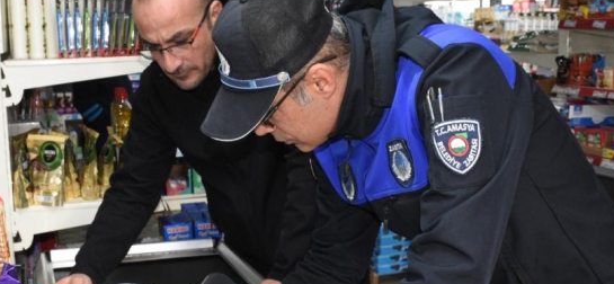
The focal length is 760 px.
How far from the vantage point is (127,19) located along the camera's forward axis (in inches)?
130

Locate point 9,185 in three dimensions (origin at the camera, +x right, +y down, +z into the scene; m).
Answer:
(-1.24, 0.18, 3.11)

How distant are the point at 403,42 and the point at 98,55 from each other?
7.11 ft

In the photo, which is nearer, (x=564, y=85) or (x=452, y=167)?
(x=452, y=167)

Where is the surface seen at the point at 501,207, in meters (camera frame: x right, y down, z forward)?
(0.31, 0.11, 1.22)

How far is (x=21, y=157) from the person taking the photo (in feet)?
10.8

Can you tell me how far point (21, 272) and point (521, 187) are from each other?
2449 mm

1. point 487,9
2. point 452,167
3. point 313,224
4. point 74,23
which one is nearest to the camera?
point 452,167

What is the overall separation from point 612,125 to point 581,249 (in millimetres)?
4010

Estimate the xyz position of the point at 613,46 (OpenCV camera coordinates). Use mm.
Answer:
(2167, -673, 5432)

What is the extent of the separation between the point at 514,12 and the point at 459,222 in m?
9.72

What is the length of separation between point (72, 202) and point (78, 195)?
0.04 m

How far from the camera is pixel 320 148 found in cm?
164

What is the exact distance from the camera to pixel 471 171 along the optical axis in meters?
1.20

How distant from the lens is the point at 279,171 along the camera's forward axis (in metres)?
2.39

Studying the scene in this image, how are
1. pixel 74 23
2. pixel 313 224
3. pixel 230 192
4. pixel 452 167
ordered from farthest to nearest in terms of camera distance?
pixel 74 23 → pixel 230 192 → pixel 313 224 → pixel 452 167

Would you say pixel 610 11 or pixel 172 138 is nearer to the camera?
pixel 172 138

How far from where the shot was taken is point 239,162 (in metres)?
2.35

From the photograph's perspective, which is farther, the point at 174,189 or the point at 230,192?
the point at 174,189

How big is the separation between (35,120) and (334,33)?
2.88m

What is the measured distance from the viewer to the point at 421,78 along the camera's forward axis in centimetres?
128

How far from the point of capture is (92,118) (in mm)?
4656

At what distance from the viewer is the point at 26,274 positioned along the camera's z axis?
3.44m
